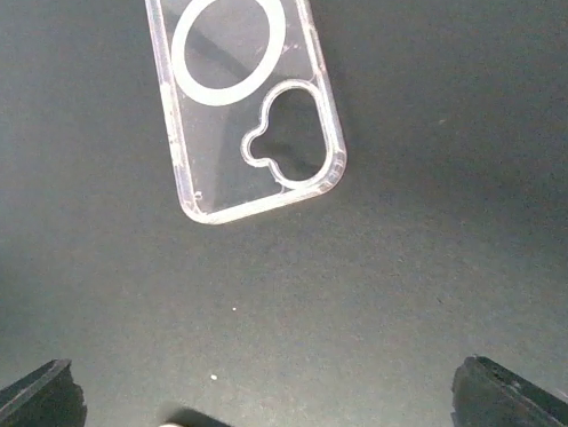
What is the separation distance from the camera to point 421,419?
0.528 feet

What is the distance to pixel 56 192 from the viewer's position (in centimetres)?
24.1

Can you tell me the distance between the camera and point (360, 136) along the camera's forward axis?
180 millimetres

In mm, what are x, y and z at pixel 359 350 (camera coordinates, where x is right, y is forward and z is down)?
(29, 171, 52)

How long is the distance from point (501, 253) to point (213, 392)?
129 millimetres

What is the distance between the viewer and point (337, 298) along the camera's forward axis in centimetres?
17.7

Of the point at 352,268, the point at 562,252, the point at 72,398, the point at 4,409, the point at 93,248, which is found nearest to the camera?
the point at 4,409

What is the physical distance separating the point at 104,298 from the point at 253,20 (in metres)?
0.152

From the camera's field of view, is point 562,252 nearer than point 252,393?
Yes

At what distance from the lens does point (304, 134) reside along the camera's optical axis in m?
0.186

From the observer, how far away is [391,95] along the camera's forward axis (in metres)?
0.177

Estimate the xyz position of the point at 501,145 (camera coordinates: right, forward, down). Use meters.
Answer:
(0.075, 0.161, -0.023)

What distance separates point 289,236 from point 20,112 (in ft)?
0.624

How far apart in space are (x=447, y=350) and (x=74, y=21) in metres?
0.253

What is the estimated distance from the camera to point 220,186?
0.652ft

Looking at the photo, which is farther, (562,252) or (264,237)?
(264,237)

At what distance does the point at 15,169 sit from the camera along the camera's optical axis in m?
0.256

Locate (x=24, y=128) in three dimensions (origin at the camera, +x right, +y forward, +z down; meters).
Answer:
(-0.154, 0.256, -0.050)

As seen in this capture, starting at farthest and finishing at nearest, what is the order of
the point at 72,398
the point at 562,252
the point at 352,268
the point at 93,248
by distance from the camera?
1. the point at 93,248
2. the point at 352,268
3. the point at 562,252
4. the point at 72,398

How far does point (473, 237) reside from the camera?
161mm

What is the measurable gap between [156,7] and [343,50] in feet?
0.337

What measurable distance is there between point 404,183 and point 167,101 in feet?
0.388

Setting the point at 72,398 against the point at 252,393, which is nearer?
the point at 72,398
